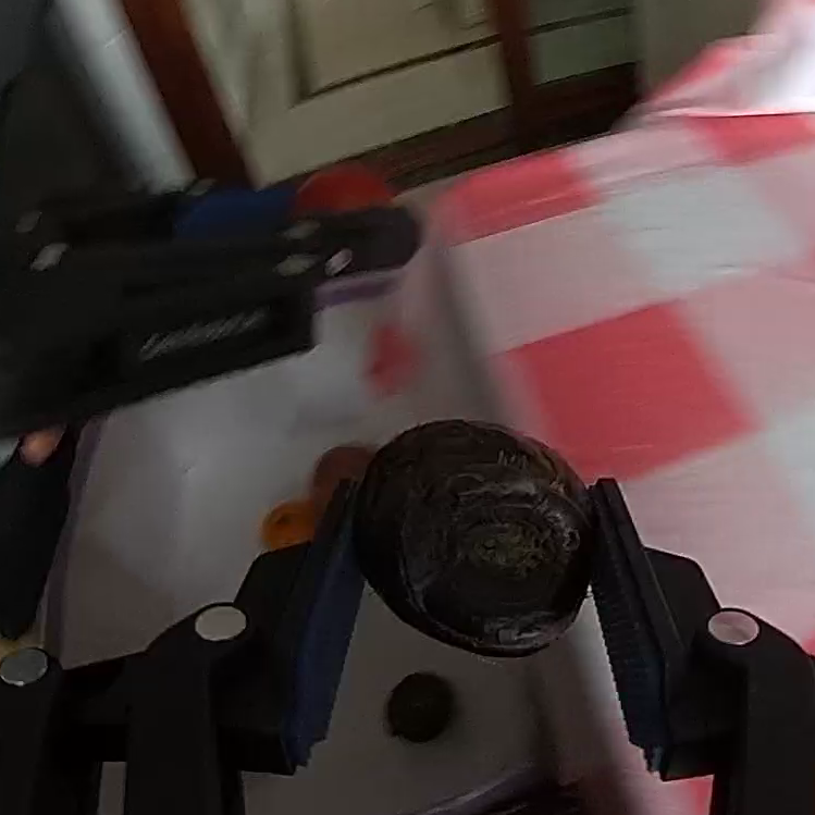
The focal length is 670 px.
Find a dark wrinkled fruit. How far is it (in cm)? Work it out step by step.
Location: (473, 523)
Opposite edges: (440, 639), (509, 431)
Span in pixels = sqrt((509 - 440)**2 + (639 - 431)**2) = 219 px
Physical span ~ 3.5 cm
Distance from the camera = focal length * physical span / span in pixels = 670 * 3.5 / 219 = 10.7 cm
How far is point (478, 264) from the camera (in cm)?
23.0
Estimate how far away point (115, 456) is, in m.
0.420
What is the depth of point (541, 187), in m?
0.255
